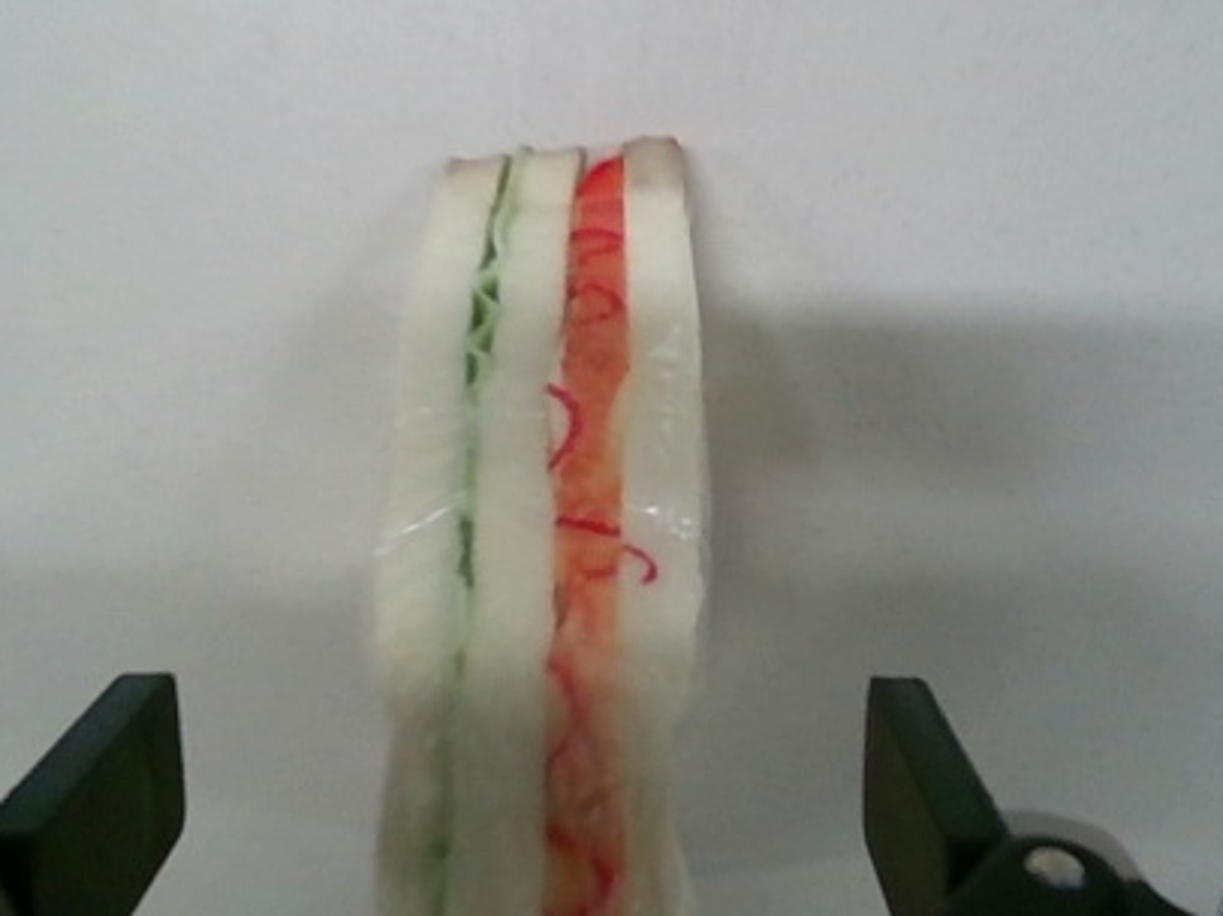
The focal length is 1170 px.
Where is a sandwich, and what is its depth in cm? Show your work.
Location: (552, 546)
Edges: (373, 578), (704, 589)
Size in pixels = sqrt((704 - 373)^2 + (589 - 578)^2) = 331 px
Physical size ≈ 4.7 cm
Distance = focal length * physical size / size in pixels = 1170 * 4.7 / 331 = 16.6 cm
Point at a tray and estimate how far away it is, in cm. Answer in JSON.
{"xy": [10, 185], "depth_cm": 23.2}
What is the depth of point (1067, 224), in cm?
22.7
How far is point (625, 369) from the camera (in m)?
0.177
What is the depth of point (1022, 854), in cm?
10.7
